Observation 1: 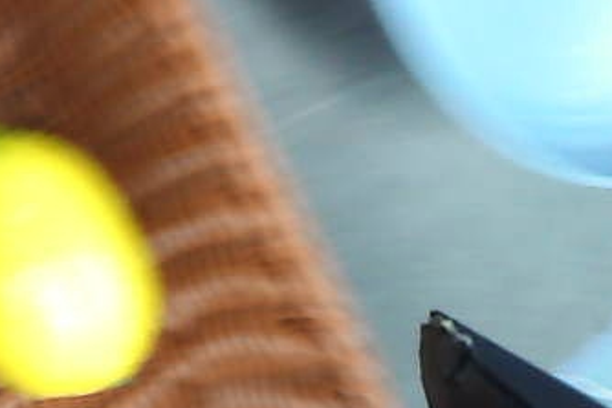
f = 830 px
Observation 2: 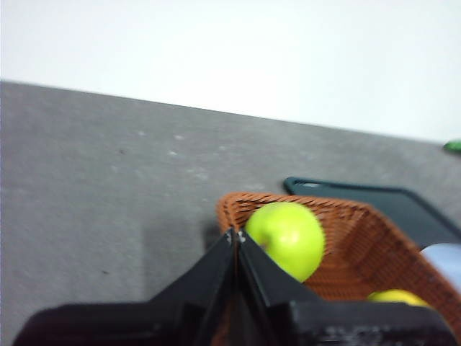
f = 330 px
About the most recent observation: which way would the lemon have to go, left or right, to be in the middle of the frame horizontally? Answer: Left.
